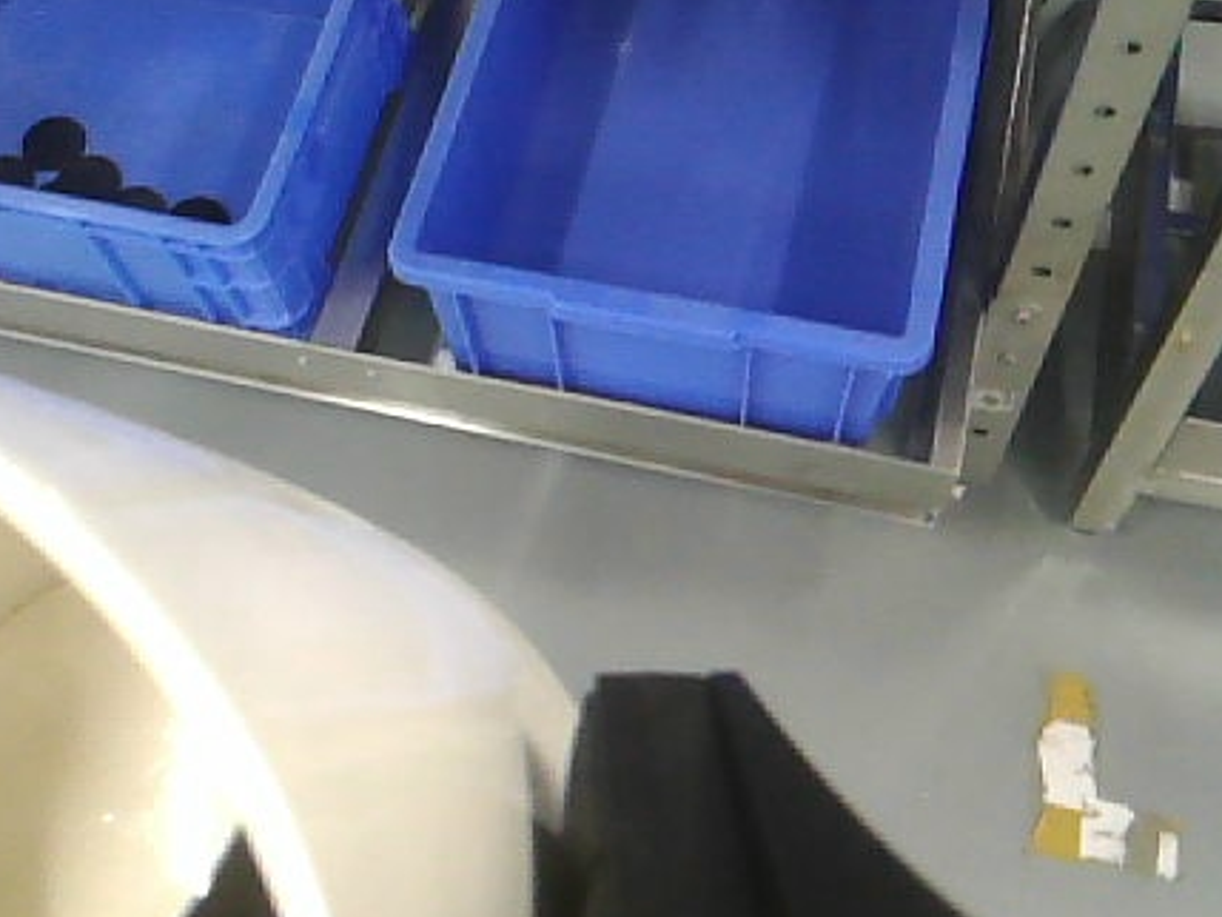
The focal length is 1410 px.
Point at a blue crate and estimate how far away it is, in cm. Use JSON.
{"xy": [679, 203], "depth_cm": 112.3}
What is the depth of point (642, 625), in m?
1.14
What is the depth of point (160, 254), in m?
1.03
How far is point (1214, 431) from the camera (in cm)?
106.7
